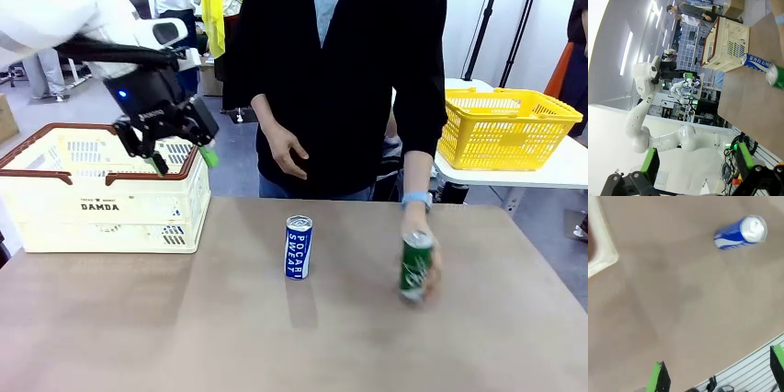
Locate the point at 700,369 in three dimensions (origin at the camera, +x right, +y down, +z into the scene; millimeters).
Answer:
(33, 190, 453)

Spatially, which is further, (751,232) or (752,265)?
(752,265)

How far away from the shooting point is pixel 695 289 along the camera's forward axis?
42.3cm

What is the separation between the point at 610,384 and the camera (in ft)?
1.291

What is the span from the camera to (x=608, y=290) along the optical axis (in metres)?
0.374

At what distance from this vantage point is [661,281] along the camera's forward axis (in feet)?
1.316

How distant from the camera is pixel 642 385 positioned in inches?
16.36

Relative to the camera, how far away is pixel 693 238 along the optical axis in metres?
0.407

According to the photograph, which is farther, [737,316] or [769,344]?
[769,344]

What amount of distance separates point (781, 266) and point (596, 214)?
477 millimetres

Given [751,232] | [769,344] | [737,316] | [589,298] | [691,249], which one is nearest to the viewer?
[751,232]

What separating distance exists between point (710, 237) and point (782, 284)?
250 millimetres

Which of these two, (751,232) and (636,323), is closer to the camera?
(751,232)

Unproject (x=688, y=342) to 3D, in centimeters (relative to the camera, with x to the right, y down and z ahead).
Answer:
(0.5, 11.2, 43.5)

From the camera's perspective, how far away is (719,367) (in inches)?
18.42

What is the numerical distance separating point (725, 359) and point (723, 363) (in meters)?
0.012

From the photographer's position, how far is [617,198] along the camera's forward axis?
35.2 centimetres

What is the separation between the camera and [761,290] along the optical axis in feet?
1.547

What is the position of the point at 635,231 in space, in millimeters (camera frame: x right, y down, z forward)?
(-106, -127, 373)

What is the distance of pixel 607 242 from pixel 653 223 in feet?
0.334

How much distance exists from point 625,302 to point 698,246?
0.649 feet

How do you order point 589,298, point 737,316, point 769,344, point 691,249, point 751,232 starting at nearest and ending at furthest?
1. point 751,232
2. point 589,298
3. point 691,249
4. point 737,316
5. point 769,344

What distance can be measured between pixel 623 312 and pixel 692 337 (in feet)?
0.546
